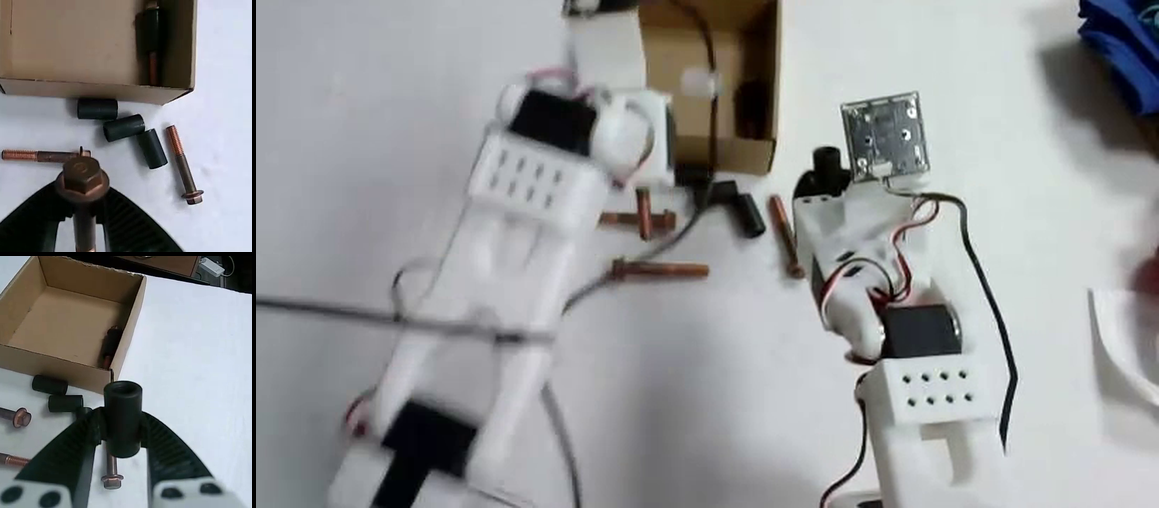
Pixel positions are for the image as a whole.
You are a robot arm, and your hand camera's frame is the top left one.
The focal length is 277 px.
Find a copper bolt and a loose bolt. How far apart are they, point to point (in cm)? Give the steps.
Copper bolt: pixel (84, 185), depth ~ 11.1 cm
Loose bolt: pixel (181, 162), depth ~ 26.1 cm
Offset across the image ~ 8.5 cm
Depth offset = 26.1 - 11.1 = 15.0 cm
Straight-line distance = sqrt(offset across the image**2 + depth offset**2) = sqrt(8.5**2 + 15.0**2) = 17.2 cm
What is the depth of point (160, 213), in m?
0.263
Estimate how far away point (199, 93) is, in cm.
27.7
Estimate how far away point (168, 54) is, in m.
0.256
